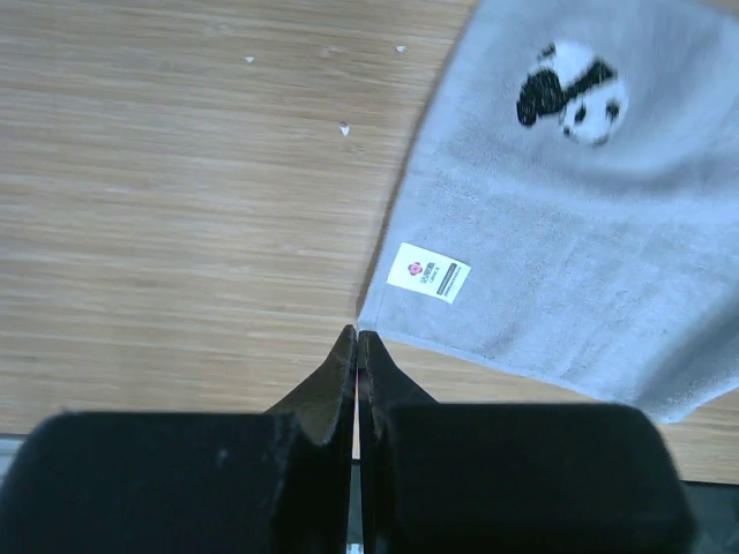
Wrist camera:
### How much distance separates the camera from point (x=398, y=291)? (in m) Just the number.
0.310

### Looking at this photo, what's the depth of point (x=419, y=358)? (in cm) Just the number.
33.6

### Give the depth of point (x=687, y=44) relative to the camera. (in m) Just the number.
0.243

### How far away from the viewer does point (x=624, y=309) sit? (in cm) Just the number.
31.8

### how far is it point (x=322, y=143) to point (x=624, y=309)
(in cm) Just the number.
23.6

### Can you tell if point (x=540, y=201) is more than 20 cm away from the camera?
yes

